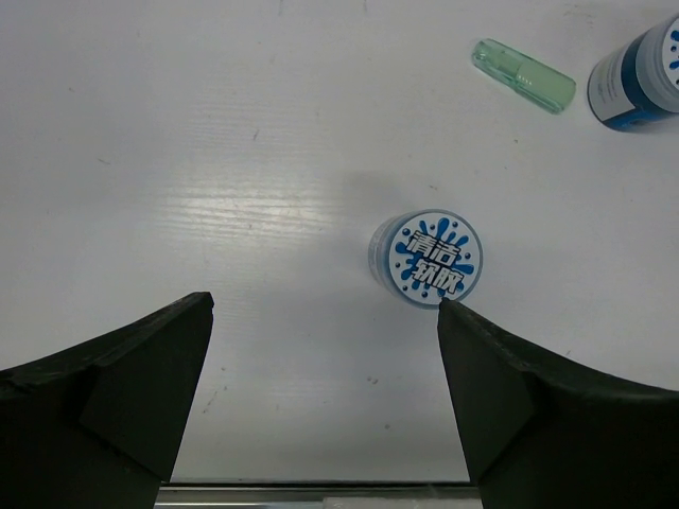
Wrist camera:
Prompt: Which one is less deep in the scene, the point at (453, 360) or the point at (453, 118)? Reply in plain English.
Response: The closer one is the point at (453, 360).

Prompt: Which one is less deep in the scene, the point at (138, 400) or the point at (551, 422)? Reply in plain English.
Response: The closer one is the point at (551, 422).

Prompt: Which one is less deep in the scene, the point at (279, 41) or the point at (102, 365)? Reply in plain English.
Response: The closer one is the point at (102, 365).

